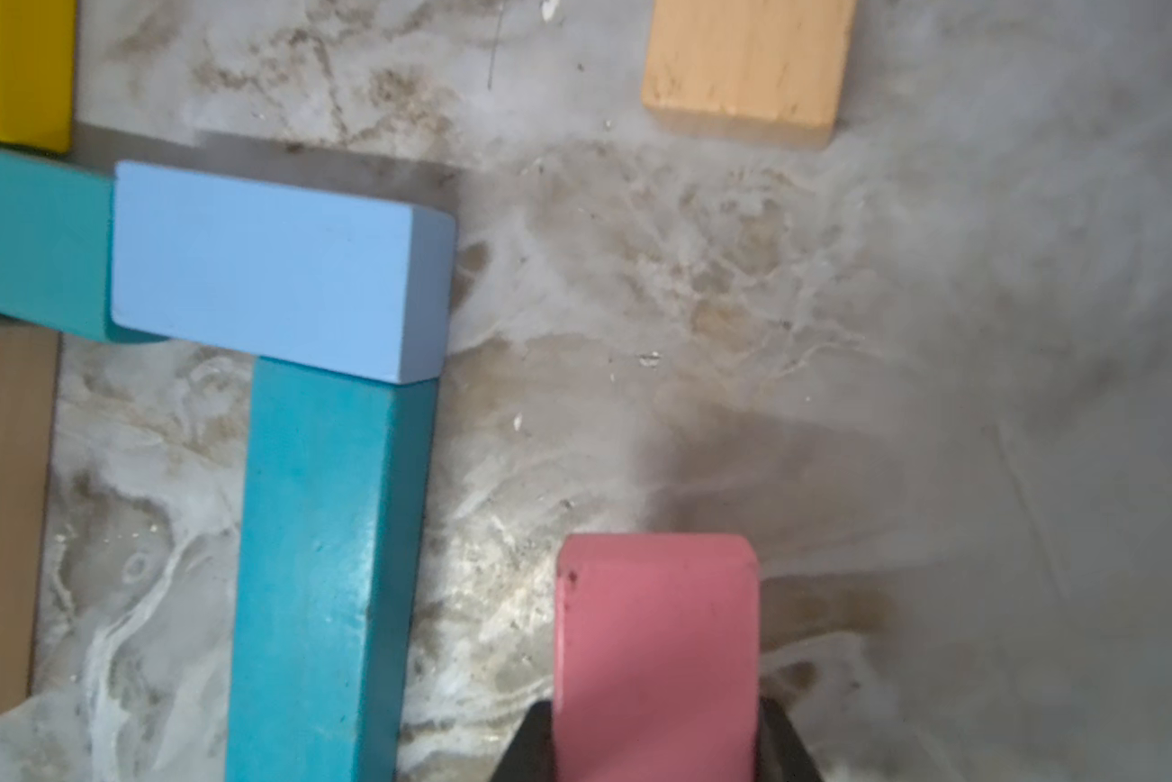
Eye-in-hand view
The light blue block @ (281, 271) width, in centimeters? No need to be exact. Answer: around 3 centimeters
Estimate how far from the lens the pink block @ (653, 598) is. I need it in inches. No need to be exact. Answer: around 3 inches
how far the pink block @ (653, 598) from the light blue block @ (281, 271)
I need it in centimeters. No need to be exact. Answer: around 8 centimeters
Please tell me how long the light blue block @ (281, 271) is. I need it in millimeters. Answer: around 62 millimeters
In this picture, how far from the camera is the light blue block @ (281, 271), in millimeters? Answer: around 106 millimeters
